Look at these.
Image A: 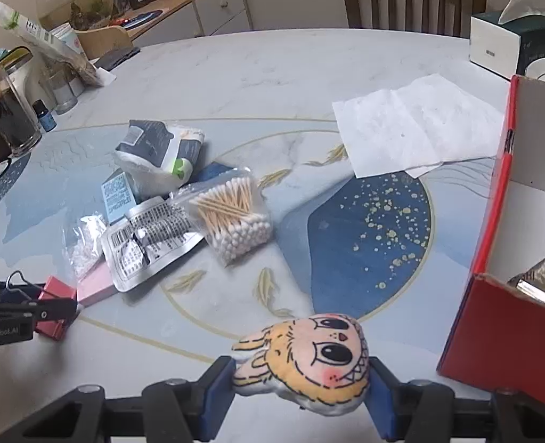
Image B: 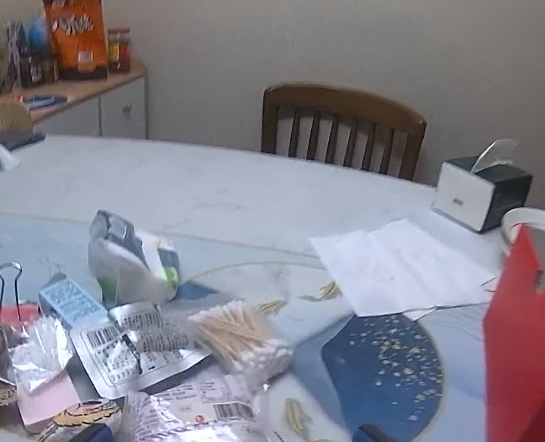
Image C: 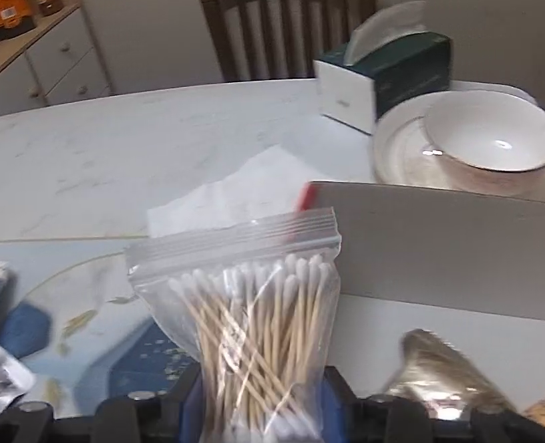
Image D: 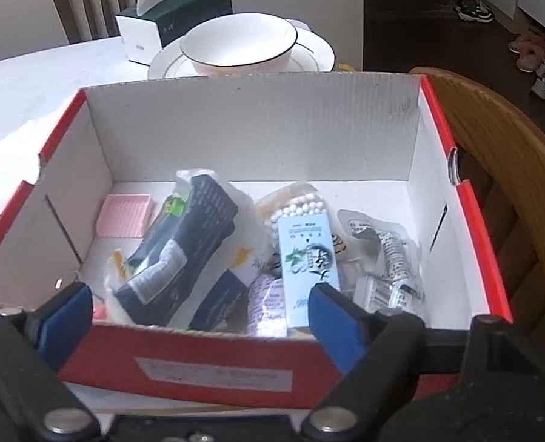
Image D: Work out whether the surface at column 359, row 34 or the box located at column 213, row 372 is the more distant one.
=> the surface at column 359, row 34
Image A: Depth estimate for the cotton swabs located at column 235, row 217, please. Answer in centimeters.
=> 32.5 cm
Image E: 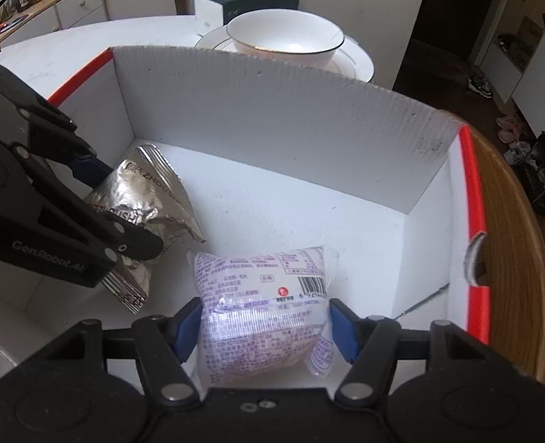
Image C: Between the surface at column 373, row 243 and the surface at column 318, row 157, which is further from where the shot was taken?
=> the surface at column 318, row 157
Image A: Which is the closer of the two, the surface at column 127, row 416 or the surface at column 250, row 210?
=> the surface at column 127, row 416
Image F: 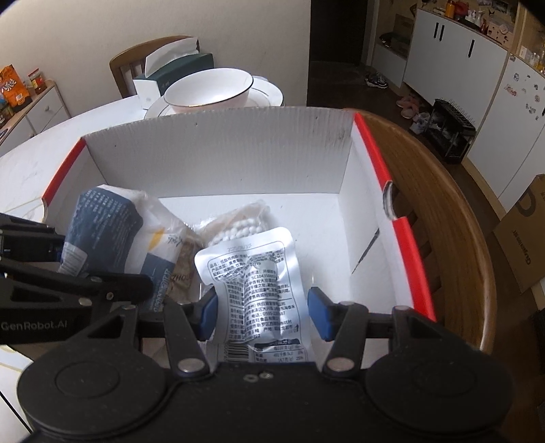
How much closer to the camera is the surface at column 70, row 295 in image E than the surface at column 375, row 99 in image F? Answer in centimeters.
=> 170.2 cm
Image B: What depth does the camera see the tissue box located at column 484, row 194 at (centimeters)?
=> 60.1 cm
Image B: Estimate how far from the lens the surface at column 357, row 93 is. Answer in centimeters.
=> 128.9 cm
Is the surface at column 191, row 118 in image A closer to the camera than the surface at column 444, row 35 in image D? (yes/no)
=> yes
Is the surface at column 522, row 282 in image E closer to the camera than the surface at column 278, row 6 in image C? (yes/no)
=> yes
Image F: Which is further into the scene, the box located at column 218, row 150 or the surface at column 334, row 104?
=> the surface at column 334, row 104
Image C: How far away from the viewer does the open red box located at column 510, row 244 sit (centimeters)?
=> 29.4 cm
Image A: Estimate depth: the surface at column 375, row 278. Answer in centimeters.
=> 28.3 cm
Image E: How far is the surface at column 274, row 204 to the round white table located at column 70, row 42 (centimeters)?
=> 58.1 cm
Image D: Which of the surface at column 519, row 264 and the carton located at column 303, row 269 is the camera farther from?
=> the surface at column 519, row 264
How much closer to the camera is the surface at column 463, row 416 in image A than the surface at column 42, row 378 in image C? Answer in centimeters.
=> 28.4 cm
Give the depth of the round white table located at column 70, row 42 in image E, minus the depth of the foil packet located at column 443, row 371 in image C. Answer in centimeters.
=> 16.8 cm
